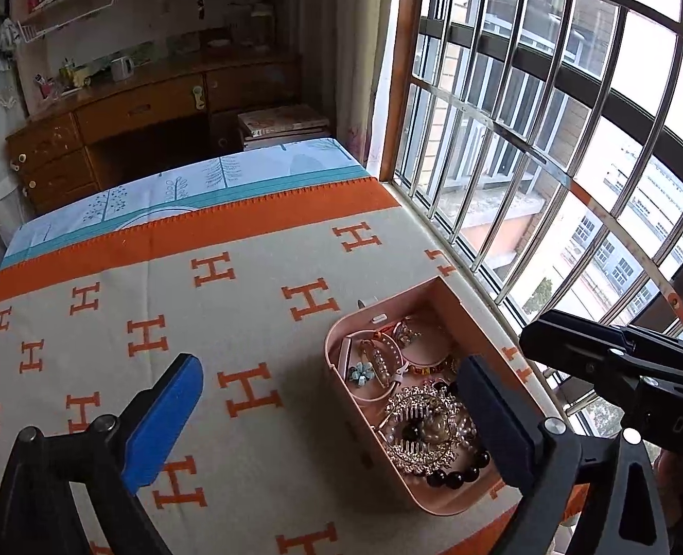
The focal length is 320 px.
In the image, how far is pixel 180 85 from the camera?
811 mm

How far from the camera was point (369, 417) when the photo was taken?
0.773 ft

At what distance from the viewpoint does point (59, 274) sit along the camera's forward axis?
0.30 m

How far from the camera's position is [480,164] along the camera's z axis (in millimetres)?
684

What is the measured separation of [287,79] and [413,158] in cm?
52.8

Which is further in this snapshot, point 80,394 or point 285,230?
point 285,230

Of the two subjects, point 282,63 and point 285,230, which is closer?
point 285,230

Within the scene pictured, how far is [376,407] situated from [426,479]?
73mm

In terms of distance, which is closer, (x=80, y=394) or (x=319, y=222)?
(x=80, y=394)

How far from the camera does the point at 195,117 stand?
98.1cm

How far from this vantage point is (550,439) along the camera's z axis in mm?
63

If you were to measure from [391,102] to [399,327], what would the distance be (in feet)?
2.74

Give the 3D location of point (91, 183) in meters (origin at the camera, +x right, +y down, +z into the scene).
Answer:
(-0.953, -0.356, 0.895)

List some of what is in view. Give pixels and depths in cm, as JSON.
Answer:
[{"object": "pink box", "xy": [447, 302], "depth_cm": 28.2}, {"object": "blanket", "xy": [236, 333], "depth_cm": 28.5}]

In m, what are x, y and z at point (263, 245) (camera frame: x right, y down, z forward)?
(-0.091, -0.038, 0.362)

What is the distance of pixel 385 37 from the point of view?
1.751 ft

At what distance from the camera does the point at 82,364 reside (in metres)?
0.23

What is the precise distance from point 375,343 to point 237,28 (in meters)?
1.46
